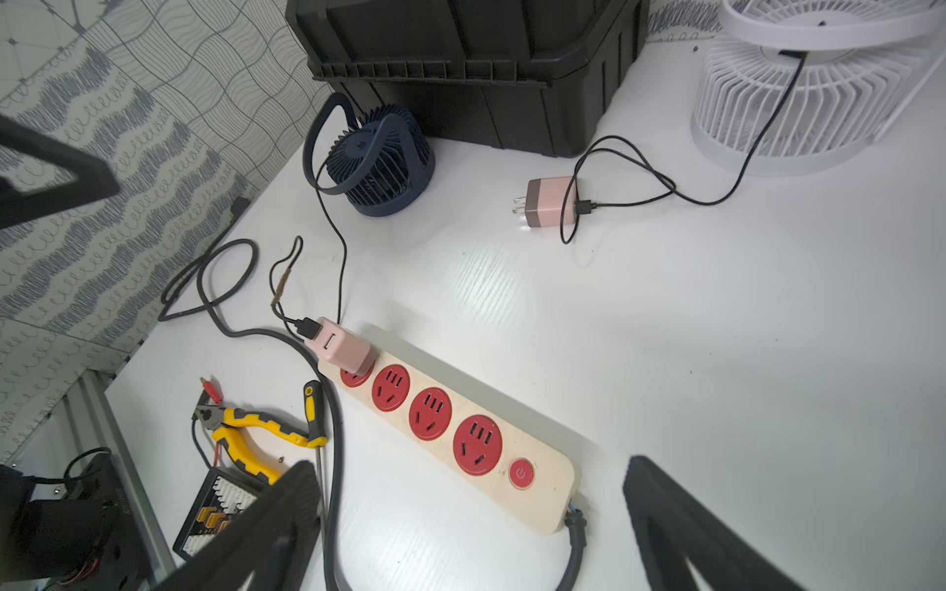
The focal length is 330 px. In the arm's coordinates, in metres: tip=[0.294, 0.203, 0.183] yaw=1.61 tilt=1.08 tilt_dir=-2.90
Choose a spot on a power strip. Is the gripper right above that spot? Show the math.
Power strip: pixel (527, 476)
Where the gripper would land: (549, 503)
Error right in the picture ~ -0.012 m
Error up in the picture ~ 0.013 m
Picture right, in the arm's axes = (cos(yaw), sin(yaw)) = (cos(1.61), sin(1.61)) = (-0.039, 0.999)
Picture up, in the arm's axes = (-sin(yaw), cos(yaw)) = (-0.999, -0.039)
Move = error right * picture right + error up * picture up = -0.012 * (-0.039, 0.999) + 0.013 * (-0.999, -0.039) = (-0.013, -0.012) m
Target = tip + move = (0.294, 0.203) + (-0.013, -0.012) = (0.281, 0.191) m
Length of the move = sqrt((-0.013)**2 + (-0.012)**2) = 0.018 m
Lined up (within 0.02 m)? 0.018 < 0.02, so yes
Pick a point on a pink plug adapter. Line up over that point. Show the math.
Pink plug adapter: pixel (336, 345)
Where the gripper would land: (549, 503)
Error right in the picture ~ -0.149 m
Error up in the picture ~ 0.099 m
Picture right, in the arm's axes = (cos(yaw), sin(yaw)) = (cos(1.61), sin(1.61)) = (-0.039, 0.999)
Picture up, in the arm's axes = (-sin(yaw), cos(yaw)) = (-0.999, -0.039)
Move = error right * picture right + error up * picture up = -0.149 * (-0.039, 0.999) + 0.099 * (-0.999, -0.039) = (-0.093, -0.153) m
Target = tip + move = (0.294, 0.203) + (-0.093, -0.153) = (0.201, 0.050) m
Length of the move = sqrt((-0.093)**2 + (-0.153)**2) = 0.179 m
Lined up before the move (within 0.02 m)? 0.179 >= 0.02, so no
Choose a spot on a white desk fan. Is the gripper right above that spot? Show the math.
White desk fan: pixel (855, 93)
Where the gripper would land: (549, 503)
Error right in the picture ~ 0.240 m
Error up in the picture ~ 0.222 m
Picture right, in the arm's axes = (cos(yaw), sin(yaw)) = (cos(1.61), sin(1.61)) = (-0.039, 0.999)
Picture up, in the arm's axes = (-sin(yaw), cos(yaw)) = (-0.999, -0.039)
Move = error right * picture right + error up * picture up = 0.240 * (-0.039, 0.999) + 0.222 * (-0.999, -0.039) = (-0.231, 0.231) m
Target = tip + move = (0.294, 0.203) + (-0.231, 0.231) = (0.063, 0.434) m
Length of the move = sqrt((-0.231)**2 + 0.231**2) = 0.327 m
Lined up (within 0.02 m)? 0.327 >= 0.02, so no
